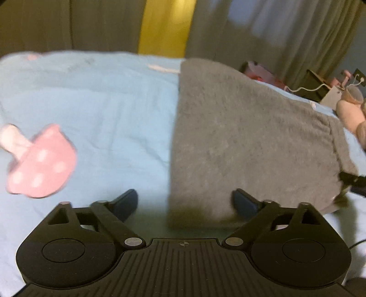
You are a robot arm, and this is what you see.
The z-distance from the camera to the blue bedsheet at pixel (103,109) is 21.9 cm.
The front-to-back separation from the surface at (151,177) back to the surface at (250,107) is 6.0 cm.
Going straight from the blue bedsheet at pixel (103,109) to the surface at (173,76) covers 16.0 cm.
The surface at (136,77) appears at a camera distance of 28.1 cm.
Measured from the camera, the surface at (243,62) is 104.7 cm away.
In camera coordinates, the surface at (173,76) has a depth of 31.5 cm.
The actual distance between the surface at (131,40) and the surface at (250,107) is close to 89.4 cm.
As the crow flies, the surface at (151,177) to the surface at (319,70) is 165.1 cm.
